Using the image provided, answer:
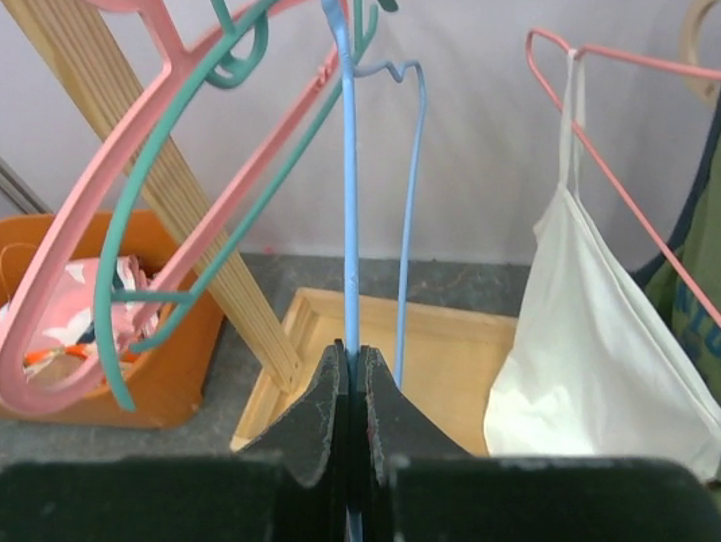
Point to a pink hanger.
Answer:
(635, 216)

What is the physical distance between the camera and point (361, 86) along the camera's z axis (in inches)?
23.48

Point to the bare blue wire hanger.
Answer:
(348, 162)

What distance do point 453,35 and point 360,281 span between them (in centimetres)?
37.7

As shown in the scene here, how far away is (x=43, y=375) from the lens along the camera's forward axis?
601 mm

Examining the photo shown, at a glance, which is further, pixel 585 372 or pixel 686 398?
pixel 585 372

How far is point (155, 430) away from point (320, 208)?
0.384m

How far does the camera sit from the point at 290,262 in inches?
33.21

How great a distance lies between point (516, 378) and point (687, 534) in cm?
56.4

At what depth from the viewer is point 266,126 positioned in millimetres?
672

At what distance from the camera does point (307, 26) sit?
55.2cm

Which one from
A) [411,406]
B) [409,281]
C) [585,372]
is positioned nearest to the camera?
[411,406]

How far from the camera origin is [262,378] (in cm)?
66.3

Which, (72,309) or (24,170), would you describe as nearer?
(72,309)

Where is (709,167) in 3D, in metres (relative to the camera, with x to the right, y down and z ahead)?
(0.255, -0.075, 0.382)

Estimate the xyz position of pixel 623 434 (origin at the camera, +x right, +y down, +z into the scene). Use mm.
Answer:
(225, 140, 442)

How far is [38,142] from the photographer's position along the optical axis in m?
0.788

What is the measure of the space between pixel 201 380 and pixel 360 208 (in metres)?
0.324

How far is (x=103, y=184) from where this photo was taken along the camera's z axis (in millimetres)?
298
